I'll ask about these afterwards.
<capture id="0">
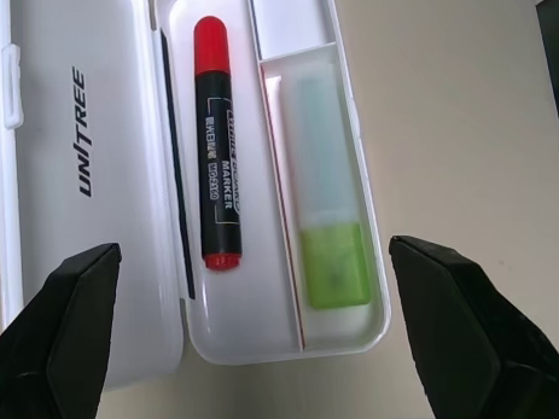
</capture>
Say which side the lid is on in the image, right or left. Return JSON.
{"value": "left"}

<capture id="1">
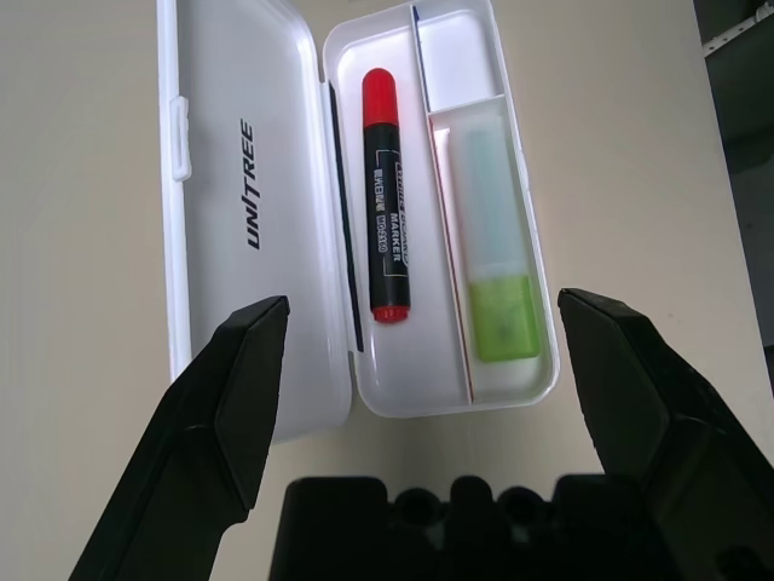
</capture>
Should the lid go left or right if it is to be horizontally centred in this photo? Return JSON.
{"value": "right"}

